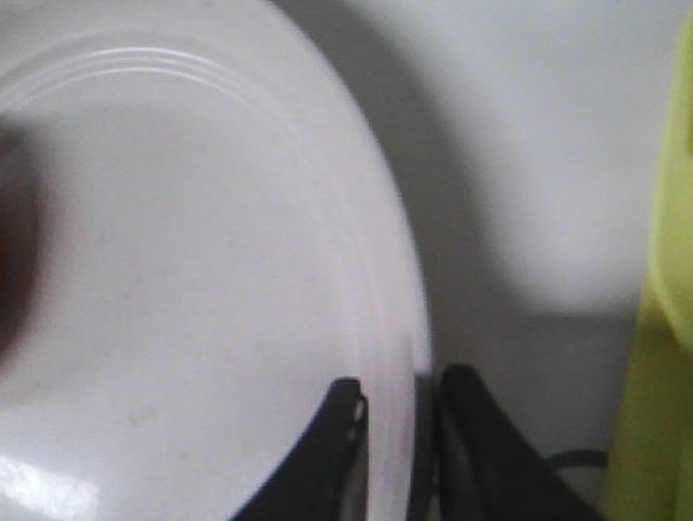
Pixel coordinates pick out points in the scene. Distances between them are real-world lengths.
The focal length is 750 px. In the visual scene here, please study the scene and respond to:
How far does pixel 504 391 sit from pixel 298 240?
5.2 cm

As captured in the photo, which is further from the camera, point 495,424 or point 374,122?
point 374,122

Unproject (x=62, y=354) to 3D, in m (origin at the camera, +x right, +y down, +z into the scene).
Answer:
(-0.066, 0.022, 0.185)

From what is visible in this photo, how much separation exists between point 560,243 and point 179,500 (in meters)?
0.10

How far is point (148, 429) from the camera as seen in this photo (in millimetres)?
171

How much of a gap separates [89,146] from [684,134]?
0.446ft

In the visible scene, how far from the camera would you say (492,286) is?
14.4 centimetres

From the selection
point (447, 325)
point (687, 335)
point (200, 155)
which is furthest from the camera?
point (200, 155)

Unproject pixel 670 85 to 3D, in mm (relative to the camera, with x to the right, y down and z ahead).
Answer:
(58, -31, 131)

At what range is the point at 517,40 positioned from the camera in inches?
5.79

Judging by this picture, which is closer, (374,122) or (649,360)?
(649,360)

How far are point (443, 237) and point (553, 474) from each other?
0.238 ft

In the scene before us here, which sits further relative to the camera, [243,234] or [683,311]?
[243,234]

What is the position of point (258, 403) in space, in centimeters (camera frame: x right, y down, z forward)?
(-1.8, 2.9, 16.0)

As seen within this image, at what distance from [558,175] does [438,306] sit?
0.03 meters

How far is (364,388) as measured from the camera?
148 millimetres

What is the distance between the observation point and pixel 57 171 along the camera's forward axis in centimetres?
19.2

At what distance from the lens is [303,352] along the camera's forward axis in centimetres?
15.7

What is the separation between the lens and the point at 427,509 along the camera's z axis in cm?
12.7

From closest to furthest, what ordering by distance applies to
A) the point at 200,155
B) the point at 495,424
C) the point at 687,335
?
the point at 495,424 → the point at 687,335 → the point at 200,155

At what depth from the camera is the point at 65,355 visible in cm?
18.5

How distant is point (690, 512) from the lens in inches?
4.43

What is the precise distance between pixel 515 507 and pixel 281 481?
0.03 metres
